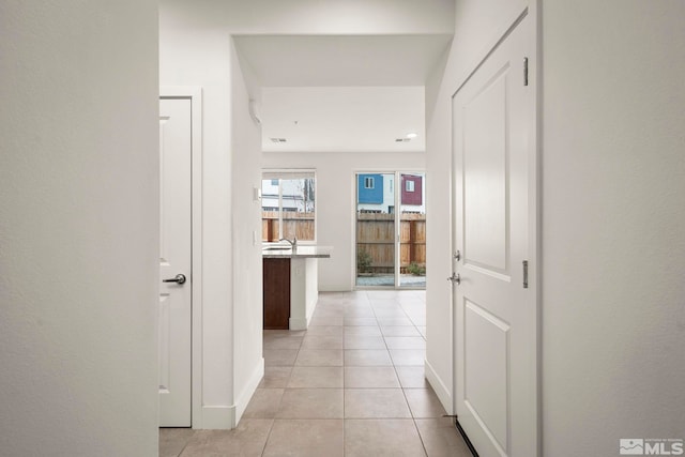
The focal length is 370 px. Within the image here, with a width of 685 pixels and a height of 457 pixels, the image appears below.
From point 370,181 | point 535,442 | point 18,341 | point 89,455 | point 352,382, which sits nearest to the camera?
point 18,341

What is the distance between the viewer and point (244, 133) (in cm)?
259

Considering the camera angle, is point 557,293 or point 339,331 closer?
point 557,293

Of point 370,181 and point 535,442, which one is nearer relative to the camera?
point 535,442

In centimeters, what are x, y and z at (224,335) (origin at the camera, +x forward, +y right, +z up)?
(229, -73, -66)

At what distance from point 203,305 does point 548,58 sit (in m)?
2.14

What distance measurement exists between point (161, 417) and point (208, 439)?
0.36 metres

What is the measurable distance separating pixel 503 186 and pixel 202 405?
2118mm

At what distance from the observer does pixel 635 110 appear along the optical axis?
90 cm

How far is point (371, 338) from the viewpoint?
415 cm

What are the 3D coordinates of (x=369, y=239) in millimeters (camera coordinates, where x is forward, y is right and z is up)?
(7406, 544, -213)

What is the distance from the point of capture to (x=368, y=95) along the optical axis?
13.9ft

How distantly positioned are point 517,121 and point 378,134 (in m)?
4.63

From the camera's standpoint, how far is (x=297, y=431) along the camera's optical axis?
2.23 meters

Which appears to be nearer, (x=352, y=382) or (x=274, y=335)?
(x=352, y=382)

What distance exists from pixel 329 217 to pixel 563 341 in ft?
20.3

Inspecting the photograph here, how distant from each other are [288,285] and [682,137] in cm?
408

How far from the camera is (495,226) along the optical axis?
1.74m

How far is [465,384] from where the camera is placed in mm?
2150

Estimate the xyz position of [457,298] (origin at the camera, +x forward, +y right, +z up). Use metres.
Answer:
(2.27, 0.70, -0.43)

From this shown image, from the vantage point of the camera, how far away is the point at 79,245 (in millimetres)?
789

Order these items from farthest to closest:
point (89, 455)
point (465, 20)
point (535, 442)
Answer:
1. point (465, 20)
2. point (535, 442)
3. point (89, 455)

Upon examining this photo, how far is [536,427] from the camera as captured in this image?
1.32 m
